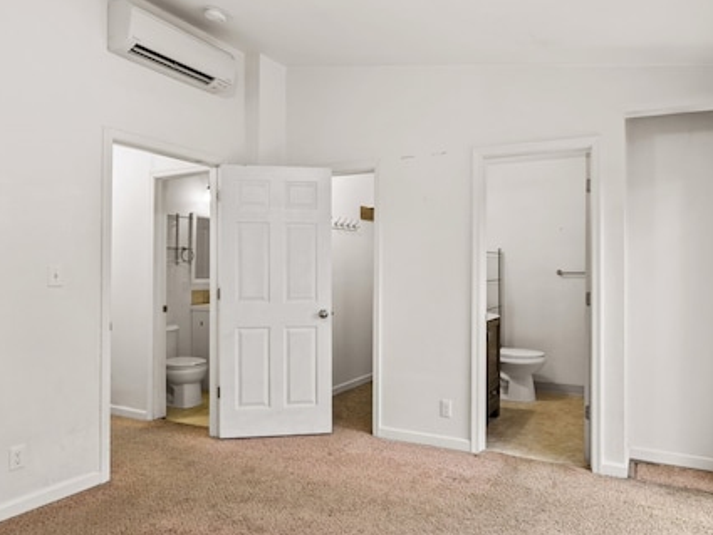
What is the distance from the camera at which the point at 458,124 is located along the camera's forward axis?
11.6ft

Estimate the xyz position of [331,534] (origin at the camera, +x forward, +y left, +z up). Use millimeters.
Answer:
(2461, 100, -1160)

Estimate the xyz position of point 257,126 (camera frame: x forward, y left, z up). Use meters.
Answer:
(4.05, 0.69, 1.01)

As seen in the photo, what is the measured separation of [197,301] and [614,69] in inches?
156

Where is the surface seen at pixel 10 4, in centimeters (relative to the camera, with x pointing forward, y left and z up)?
(274, 157, 122)

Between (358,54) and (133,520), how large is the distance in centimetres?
293

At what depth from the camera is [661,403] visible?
320 centimetres

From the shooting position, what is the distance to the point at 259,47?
12.6ft

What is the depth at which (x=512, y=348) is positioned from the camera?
5.20 metres

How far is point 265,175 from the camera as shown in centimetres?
393

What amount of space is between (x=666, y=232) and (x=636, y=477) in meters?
1.44

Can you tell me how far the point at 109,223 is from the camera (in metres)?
3.21

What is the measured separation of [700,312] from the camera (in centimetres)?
307

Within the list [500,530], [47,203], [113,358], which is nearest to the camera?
[500,530]

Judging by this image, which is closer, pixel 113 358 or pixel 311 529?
pixel 311 529

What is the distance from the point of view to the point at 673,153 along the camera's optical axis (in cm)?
311

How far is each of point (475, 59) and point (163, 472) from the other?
10.0ft

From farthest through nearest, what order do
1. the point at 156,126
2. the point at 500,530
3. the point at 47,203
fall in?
the point at 156,126 → the point at 47,203 → the point at 500,530

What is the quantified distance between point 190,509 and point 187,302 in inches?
110

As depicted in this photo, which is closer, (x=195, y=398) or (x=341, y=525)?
(x=341, y=525)

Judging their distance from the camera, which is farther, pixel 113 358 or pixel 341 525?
pixel 113 358

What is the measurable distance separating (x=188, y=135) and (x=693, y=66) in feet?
10.0

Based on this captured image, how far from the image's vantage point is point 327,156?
4.06 m
